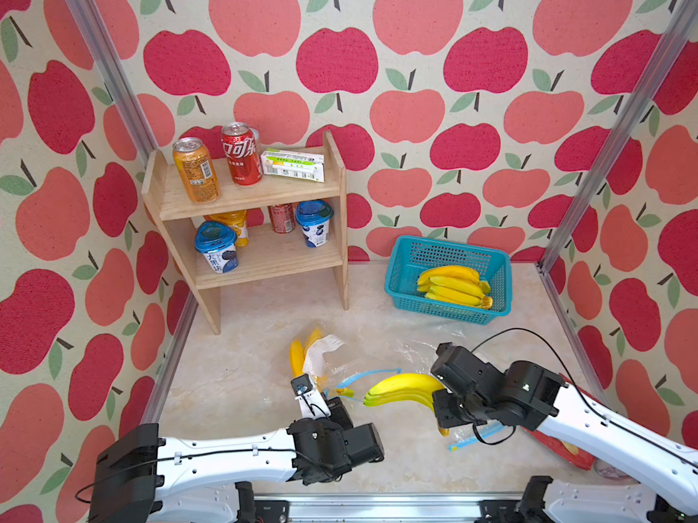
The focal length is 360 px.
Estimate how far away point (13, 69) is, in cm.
57.4
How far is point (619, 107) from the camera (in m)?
0.877
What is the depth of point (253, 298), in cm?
115.6
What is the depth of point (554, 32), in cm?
77.7
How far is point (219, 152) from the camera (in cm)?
72.4
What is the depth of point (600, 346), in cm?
98.3
